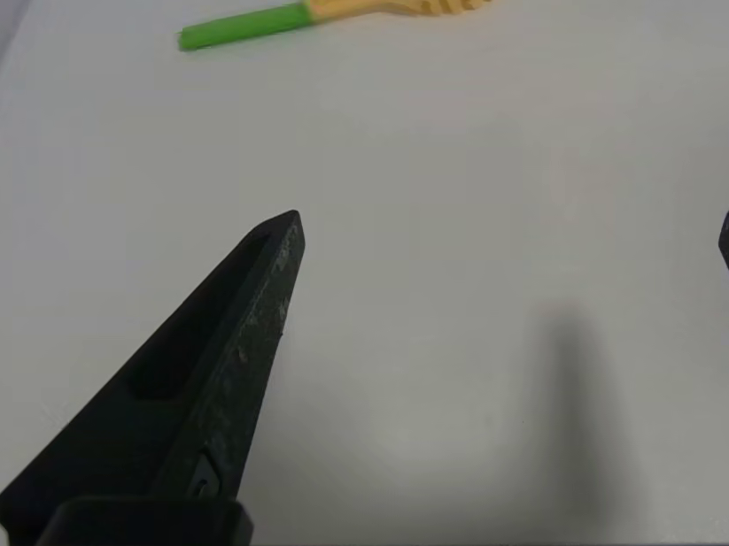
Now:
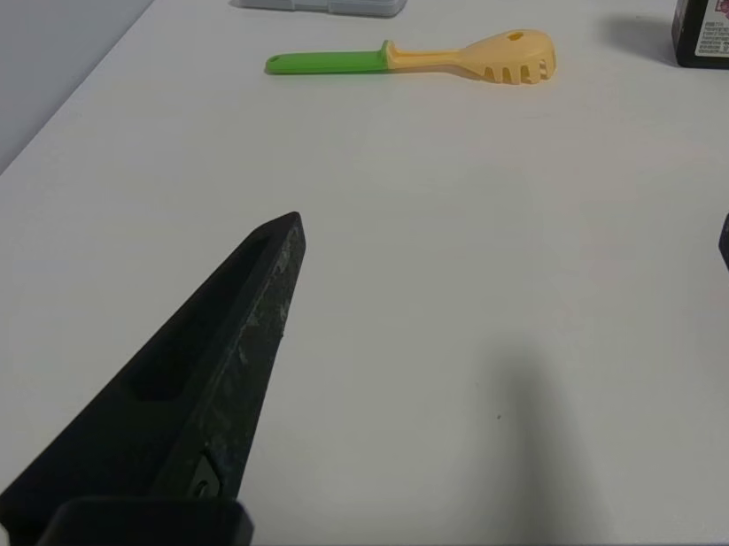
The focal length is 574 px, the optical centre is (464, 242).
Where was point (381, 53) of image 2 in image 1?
[301, 5]
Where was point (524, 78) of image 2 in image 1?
[466, 4]
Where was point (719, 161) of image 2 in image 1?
[695, 71]
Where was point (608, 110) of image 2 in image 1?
[565, 27]
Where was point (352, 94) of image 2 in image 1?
[279, 59]
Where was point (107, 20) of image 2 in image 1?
out of view
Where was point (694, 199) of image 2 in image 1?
[672, 124]
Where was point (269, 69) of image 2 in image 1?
[182, 46]
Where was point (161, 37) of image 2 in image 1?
[56, 24]
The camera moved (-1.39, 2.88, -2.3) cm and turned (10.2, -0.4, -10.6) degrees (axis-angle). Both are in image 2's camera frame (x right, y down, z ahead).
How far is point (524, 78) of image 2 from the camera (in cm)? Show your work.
Match in image 1: (466, 4)
Lens distortion: small
Corrected for the turn = (466, 4) rotated by (-10.2, 0.4, 10.6) degrees = (502, 121)
Parallax in y = 121 − 78 = 43 px
Pixels from centre = 121 − 242 = -121 px
Depth = (focal length × move down − pixels from centre × move ahead) / parallax = (574 × 2.88 − (-121) × (-2.3)) / 43 = (1653.12 − 278.3) / 43 = 1374.82 / 43 = 32.0 cm
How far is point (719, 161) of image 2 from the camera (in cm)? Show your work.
Match in image 1: (695, 71)
Lens distortion: small
Corrected for the turn = (695, 71) rotated by (-10.2, 0.4, 10.6) degrees = (710, 221)
Parallax in y = 221 − 161 = 60 px
Pixels from centre = 221 − 242 = -21 px
Depth = (focal length × move down − pixels from centre × move ahead) / parallax = (574 × 2.88 − (-21) × (-2.3)) / 60 = (1653.12 − 48.3) / 60 = 1604.82 / 60 = 26.7 cm
